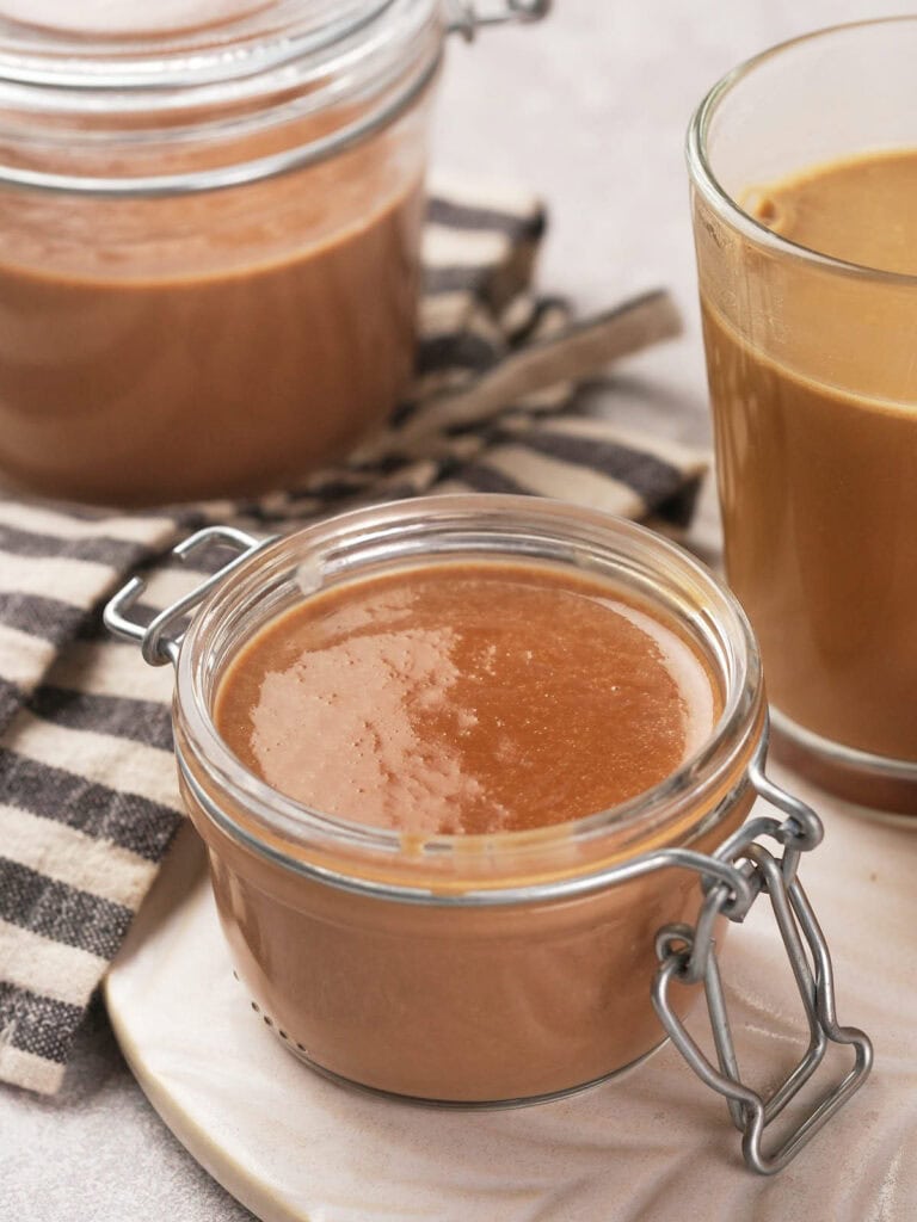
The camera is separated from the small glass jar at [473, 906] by 0.360 meters.
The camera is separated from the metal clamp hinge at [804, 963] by 0.384 meters.
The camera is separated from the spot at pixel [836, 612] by 0.433 meters.
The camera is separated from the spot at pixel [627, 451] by 0.518 meters.
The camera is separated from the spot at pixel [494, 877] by 0.361 meters.
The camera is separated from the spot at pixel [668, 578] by 0.412 meters.
